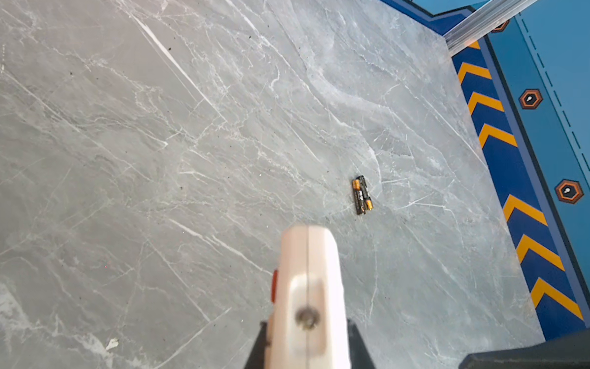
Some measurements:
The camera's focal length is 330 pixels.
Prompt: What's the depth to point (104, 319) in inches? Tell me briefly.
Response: 10.0 inches, roughly.

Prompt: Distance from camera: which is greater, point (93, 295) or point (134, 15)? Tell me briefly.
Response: That's point (134, 15).

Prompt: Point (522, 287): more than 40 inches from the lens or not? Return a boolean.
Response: False

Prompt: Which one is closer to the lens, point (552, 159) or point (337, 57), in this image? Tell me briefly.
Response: point (337, 57)

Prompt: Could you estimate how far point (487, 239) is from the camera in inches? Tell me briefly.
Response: The depth is 24.0 inches.

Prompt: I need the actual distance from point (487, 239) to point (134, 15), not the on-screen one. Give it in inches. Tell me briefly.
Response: Roughly 25.3 inches in a straight line.

